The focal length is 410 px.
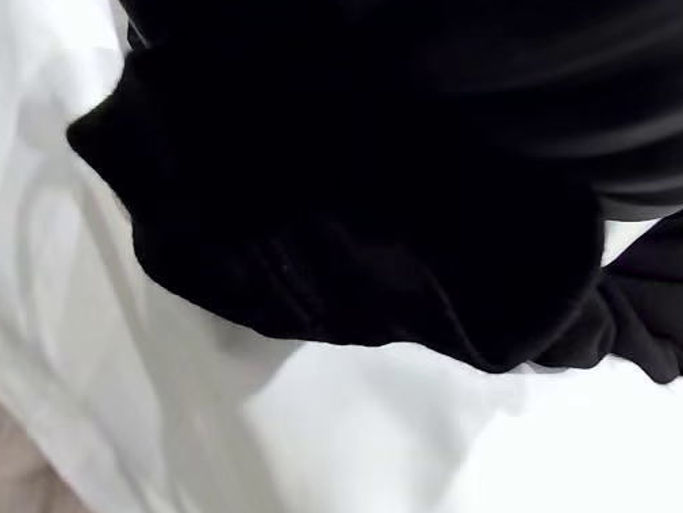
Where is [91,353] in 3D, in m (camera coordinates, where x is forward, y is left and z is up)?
(0.154, 0.087, -0.034)

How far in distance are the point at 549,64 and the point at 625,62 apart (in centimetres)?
1.0

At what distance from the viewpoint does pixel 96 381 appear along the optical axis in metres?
0.153

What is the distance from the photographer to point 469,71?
0.068m

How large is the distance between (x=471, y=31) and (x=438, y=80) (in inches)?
0.47

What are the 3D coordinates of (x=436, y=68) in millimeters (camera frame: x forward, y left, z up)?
(71, -17, 33)

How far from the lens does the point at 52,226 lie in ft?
0.518

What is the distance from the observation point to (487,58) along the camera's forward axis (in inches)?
2.52

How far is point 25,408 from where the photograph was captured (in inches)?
6.15

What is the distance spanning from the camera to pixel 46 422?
0.155m

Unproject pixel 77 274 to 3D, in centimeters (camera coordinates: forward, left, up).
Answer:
(15.6, 9.3, -0.6)

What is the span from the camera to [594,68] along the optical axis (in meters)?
0.058

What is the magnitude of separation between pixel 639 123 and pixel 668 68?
0.105 feet

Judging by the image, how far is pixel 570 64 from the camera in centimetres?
5.9

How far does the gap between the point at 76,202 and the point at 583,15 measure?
0.164 metres

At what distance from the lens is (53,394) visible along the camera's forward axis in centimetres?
15.6
